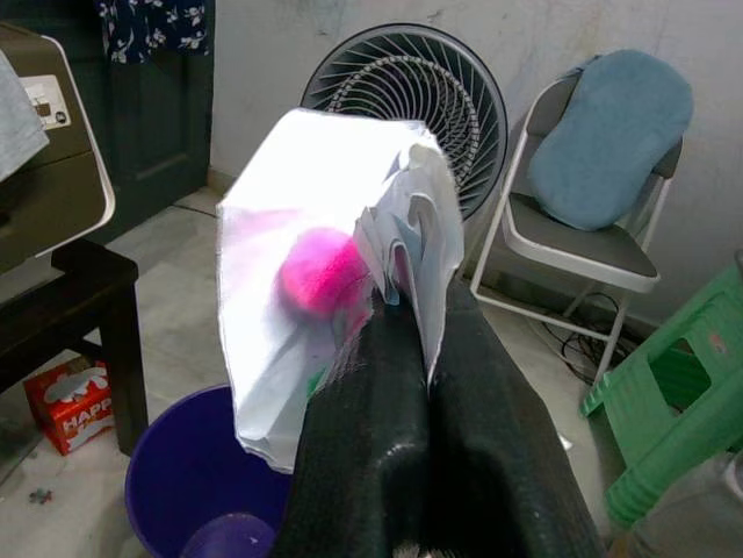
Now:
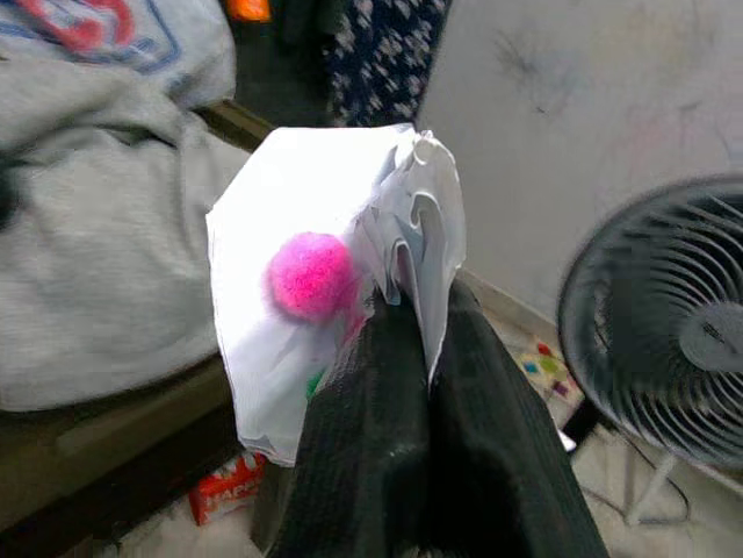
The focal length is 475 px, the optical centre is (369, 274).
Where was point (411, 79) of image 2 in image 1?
[189, 10]
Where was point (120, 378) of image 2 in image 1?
out of view
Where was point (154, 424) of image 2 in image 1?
out of view
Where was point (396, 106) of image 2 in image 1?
[183, 40]
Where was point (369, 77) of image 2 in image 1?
[136, 4]
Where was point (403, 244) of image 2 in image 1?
moved
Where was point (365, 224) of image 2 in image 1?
moved
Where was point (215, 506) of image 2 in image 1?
[75, 430]
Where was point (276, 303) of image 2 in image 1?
moved
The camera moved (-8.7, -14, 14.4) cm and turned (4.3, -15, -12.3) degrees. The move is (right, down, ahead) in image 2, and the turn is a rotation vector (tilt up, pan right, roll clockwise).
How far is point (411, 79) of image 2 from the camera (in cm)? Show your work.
Match in image 1: (189, 10)
Lens distortion: small
Corrected for the turn = (189, 10) rotated by (-4.3, 15, 12.3) degrees = (375, 49)
Disparity in x = 375 - 411 = -36 px
Pixels from centre = 375 - 369 = 6 px
Depth = (focal length * move right - pixels from centre * move ahead) / disparity = (475 * (-8.7) - 6 * 14.4) / (-36) = (-4132.5 - 86.4) / (-36) = -4218.9 / (-36) = 117.2 cm
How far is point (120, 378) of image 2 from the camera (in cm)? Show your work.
Match in image 1: out of view, so can't triangulate
Depth by eye ~ 27.6 cm
